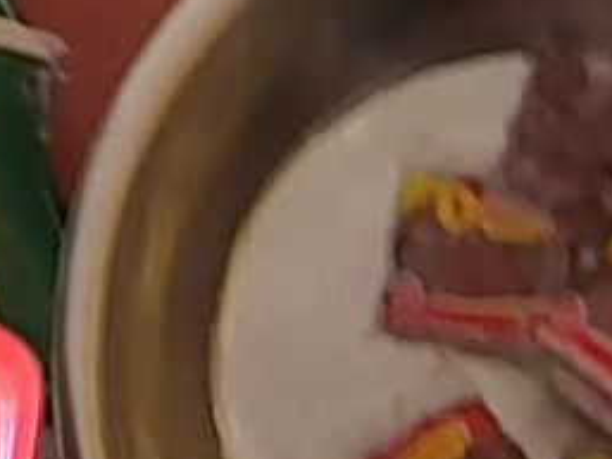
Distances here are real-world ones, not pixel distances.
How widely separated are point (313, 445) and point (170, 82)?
11.77 inches

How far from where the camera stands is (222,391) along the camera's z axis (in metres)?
0.979

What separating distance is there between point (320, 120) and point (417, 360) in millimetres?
178

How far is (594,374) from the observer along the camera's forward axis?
37.24 inches

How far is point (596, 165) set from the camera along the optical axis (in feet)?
3.308

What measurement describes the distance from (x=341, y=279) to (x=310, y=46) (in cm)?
18.8

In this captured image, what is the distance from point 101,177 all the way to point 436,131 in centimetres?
29.2

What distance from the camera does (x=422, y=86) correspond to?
104.3 centimetres

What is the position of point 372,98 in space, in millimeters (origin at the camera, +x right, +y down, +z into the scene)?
(47, -93, 1033)

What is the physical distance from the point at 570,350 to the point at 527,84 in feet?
0.659

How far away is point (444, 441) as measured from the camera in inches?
37.33

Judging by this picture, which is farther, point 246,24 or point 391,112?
point 391,112

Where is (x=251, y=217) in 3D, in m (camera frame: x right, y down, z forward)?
(-0.038, -0.008, 0.991)

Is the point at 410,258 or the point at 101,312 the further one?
the point at 410,258

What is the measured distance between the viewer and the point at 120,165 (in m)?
0.818

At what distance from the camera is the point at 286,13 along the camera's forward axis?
0.833 metres

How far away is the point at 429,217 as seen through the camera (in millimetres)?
984

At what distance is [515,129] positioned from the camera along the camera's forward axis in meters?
1.031

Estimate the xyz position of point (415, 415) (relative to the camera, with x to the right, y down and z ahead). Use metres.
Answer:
(0.074, 0.126, 0.997)

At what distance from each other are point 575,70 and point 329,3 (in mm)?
247
